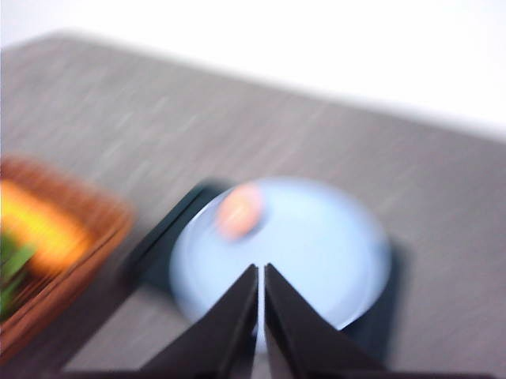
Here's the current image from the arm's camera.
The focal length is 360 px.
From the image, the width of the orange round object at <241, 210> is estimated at 6.1 cm.
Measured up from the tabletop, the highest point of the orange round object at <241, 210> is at 4.9 cm.
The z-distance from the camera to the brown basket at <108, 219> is 33.7 cm.
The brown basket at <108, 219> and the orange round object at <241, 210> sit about 12.7 cm from each other.
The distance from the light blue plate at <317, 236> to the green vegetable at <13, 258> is 28.6 cm.
